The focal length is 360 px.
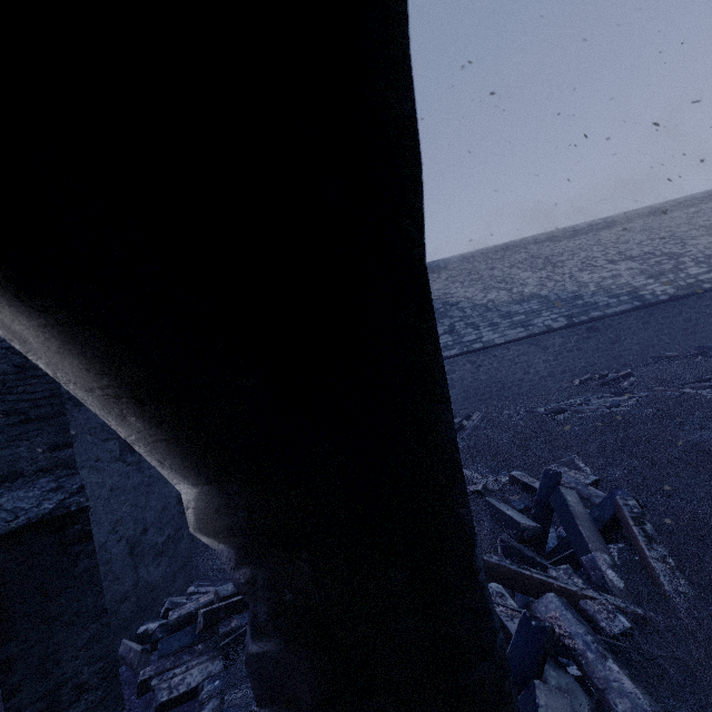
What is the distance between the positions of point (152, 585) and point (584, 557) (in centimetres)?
547

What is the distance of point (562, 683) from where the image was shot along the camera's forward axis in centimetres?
224

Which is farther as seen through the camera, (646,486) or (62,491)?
(646,486)

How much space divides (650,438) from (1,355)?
29.0 feet

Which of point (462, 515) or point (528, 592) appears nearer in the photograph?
point (462, 515)

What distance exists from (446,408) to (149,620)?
234 inches

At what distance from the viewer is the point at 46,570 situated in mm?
2580

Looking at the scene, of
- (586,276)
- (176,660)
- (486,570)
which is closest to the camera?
(486,570)

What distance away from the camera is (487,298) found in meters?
18.5

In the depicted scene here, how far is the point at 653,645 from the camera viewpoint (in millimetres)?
2254

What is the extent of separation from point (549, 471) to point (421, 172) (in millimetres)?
5138

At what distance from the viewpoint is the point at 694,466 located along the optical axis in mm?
4617

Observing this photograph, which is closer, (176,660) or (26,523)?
(26,523)

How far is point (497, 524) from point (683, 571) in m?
2.03

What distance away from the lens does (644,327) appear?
15.8m

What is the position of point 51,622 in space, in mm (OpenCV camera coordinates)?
(-2160, 1892, 2527)

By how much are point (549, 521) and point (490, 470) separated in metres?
3.35

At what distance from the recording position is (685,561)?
297cm

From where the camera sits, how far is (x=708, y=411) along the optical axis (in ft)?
22.6

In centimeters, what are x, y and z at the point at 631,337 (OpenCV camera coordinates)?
(1223, -82, 1581)

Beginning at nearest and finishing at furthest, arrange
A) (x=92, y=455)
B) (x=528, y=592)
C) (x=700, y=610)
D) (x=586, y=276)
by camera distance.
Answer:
(x=700, y=610)
(x=528, y=592)
(x=92, y=455)
(x=586, y=276)

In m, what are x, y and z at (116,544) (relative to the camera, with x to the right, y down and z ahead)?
(-3.10, 2.44, 4.60)

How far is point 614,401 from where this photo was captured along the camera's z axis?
34.3 feet
